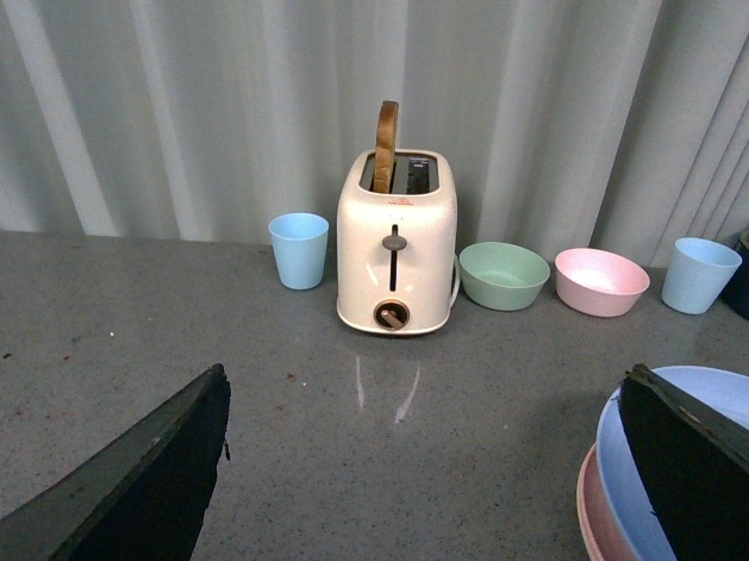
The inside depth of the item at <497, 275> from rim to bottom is 37 millimetres.
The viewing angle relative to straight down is 59 degrees.
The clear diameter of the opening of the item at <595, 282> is 109 millimetres.
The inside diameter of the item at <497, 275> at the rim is 113 millimetres.
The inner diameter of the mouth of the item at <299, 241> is 71 millimetres.
